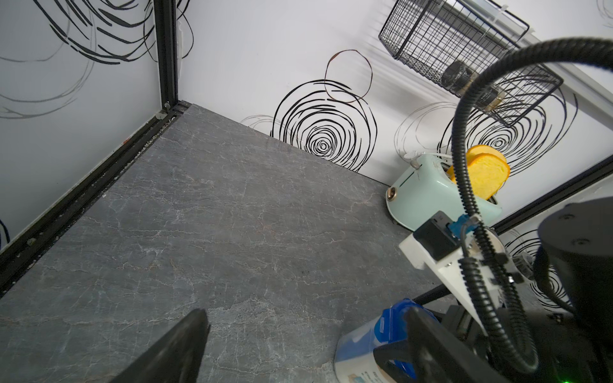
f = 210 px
If you stretched a string from the surface at <468, 72> straight to the surface at <172, 243>, how long would it be?
(A) 81.3 centimetres
(B) 179.7 centimetres
(C) 54.7 centimetres
(D) 120.9 centimetres
-> (C)
What's the z-distance of the surface at <434, 149> from the camera?
(A) 65.0 centimetres
(B) 115.5 centimetres
-> (A)
The surface at <297, 207> and the surface at <374, 351>: distance?
(A) 30.2 centimetres
(B) 62.0 centimetres
(C) 14.7 centimetres
(D) 7.1 centimetres
-> (A)
Length of the straight line joining the surface at <308, 327> and the surface at <434, 149>?
(A) 105.9 centimetres
(B) 189.4 centimetres
(C) 59.2 centimetres
-> (C)
is the surface at <297, 207> behind the surface at <172, 243> depth-wise
(A) No
(B) Yes
-> (B)
what is distance of the surface at <374, 351> to the camera
(A) 10.7 centimetres
(B) 22.5 centimetres
-> (B)
